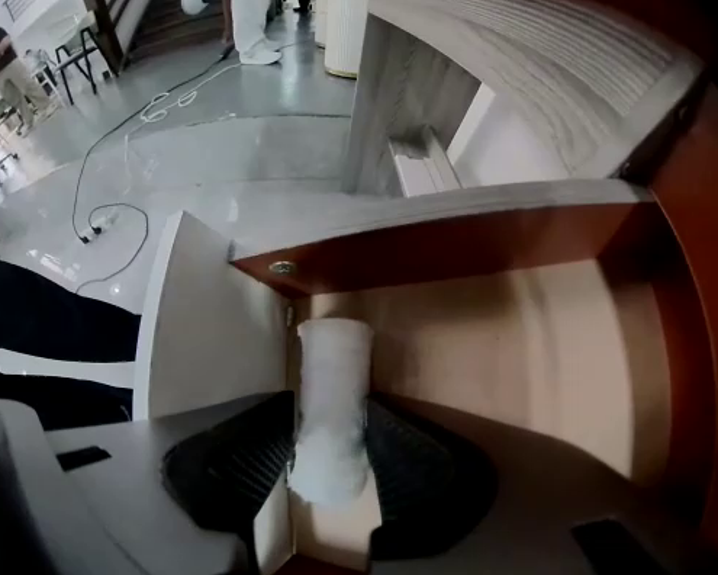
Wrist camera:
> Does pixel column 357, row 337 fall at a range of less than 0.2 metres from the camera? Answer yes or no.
yes
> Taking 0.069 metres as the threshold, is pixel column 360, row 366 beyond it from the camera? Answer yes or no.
yes
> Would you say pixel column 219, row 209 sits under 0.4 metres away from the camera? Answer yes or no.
no
